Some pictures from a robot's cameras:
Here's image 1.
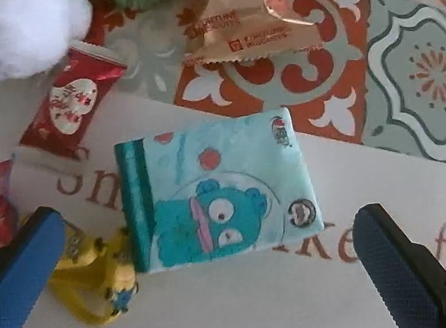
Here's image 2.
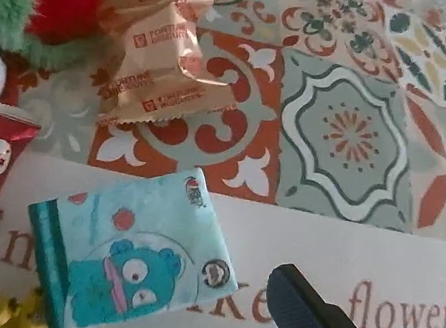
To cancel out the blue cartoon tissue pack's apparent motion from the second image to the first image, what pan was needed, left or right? Right
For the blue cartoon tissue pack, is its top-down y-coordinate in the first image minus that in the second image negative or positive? Negative
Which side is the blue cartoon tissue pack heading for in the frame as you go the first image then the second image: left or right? Left
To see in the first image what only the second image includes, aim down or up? Up
